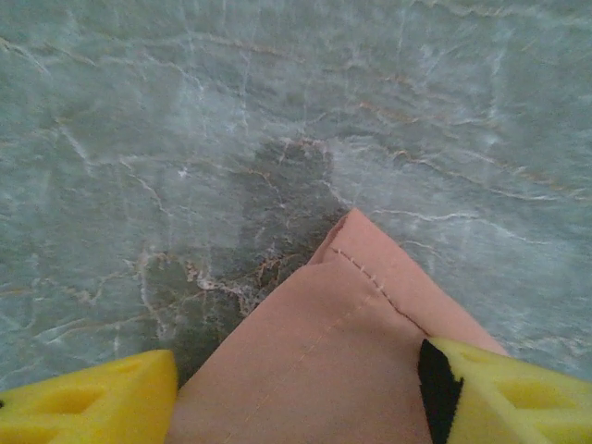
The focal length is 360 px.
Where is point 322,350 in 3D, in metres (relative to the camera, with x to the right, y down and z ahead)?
(0.008, 0.035, 0.099)

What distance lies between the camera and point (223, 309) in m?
0.105

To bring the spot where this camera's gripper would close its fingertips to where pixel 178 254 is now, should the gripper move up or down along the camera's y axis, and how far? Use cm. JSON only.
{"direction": "up", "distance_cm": 2.6}

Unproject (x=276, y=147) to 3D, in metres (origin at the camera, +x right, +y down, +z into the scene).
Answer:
(-0.004, -0.021, 0.100)

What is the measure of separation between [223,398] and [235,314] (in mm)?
23

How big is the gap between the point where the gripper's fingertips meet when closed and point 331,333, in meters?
0.012

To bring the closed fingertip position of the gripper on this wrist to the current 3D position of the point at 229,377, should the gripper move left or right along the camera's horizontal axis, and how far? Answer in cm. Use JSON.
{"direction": "left", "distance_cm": 1.8}

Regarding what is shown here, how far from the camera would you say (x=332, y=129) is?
10.0 centimetres

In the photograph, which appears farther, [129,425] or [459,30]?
[459,30]

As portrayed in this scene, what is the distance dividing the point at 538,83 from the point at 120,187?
120mm

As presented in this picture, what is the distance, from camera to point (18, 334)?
0.104m

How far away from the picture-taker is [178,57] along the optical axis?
3.80 inches

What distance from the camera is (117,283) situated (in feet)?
0.339

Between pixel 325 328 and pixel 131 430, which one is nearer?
pixel 131 430

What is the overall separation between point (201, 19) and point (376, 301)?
0.087 metres

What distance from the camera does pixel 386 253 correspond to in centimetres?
9.9

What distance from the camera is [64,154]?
0.324 feet

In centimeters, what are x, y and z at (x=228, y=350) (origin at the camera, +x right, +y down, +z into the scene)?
(-1.7, 3.5, 9.9)

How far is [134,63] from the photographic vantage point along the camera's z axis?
3.79 inches

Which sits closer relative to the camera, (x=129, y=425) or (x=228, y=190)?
(x=129, y=425)

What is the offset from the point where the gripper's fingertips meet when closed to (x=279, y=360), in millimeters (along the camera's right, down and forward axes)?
(-4, 3, 5)

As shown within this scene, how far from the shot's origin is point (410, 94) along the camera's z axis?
10.0 cm

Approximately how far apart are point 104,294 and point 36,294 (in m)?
0.019

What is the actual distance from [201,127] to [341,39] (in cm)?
4.5

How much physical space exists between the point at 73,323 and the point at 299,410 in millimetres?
69
